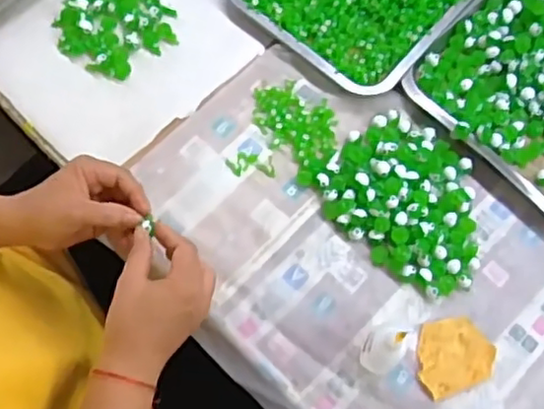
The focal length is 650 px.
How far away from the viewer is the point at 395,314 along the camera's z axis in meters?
0.585

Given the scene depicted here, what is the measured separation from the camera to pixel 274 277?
1.964 ft

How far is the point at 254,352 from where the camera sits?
57.3 cm

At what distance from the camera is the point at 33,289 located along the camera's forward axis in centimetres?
63.2

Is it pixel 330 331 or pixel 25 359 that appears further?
pixel 330 331

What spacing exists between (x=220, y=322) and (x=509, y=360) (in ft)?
0.859

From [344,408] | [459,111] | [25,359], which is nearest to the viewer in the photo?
[25,359]

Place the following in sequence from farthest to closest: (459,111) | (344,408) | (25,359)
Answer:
(459,111) → (344,408) → (25,359)

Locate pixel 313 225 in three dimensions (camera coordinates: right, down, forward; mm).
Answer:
(40, 20, 612)

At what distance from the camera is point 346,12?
66.7 centimetres

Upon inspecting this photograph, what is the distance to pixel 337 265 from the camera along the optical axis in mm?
601

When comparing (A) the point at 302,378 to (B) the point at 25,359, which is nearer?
(B) the point at 25,359

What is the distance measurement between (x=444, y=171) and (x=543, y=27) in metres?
0.179

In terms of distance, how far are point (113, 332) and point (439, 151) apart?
0.342m

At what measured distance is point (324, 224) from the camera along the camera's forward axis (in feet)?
2.007

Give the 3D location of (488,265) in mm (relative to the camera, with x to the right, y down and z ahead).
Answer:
(204, 58, 599)

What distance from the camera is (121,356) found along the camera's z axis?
48.9 centimetres

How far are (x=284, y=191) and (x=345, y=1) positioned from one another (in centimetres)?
20.9

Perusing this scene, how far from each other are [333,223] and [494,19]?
272 mm

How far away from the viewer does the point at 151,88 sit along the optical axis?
0.662m

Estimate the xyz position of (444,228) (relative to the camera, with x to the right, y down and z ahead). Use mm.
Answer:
(163, 22, 599)

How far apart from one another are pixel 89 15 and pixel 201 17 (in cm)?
11.1
